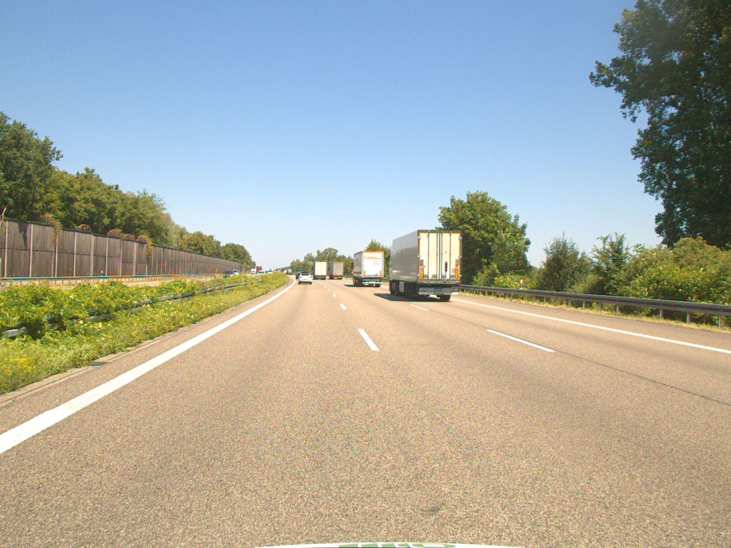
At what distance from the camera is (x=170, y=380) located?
10.4 metres

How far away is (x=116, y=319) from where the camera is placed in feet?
58.7

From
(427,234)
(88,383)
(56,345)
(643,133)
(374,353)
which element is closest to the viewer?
(88,383)

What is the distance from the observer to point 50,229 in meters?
68.1

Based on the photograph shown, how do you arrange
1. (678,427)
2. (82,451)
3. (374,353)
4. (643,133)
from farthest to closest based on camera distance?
(643,133) > (374,353) > (678,427) > (82,451)

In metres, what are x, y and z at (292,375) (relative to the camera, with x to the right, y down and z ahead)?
(-1.10, 1.45, 11.02)

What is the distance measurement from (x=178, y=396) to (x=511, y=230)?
63130 mm

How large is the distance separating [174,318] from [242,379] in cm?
996

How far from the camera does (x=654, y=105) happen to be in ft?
222

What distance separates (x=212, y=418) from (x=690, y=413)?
210 inches

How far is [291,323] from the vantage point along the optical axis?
22.5 m

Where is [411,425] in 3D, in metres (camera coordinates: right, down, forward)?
(0.46, 1.46, 7.42)

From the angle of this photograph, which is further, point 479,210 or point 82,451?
point 479,210

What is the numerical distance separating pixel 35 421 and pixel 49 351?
5.50 metres

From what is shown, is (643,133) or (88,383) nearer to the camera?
(88,383)

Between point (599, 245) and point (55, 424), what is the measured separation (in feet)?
117

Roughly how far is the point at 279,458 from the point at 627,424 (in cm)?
375

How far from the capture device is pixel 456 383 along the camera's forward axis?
1032 centimetres

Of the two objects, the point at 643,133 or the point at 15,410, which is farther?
the point at 643,133

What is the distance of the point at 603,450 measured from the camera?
259 inches

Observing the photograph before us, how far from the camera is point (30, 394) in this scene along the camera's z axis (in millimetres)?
9307

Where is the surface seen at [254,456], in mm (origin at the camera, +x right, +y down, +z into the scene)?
(-933, 1463, 6187)

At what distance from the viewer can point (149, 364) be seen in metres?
12.1
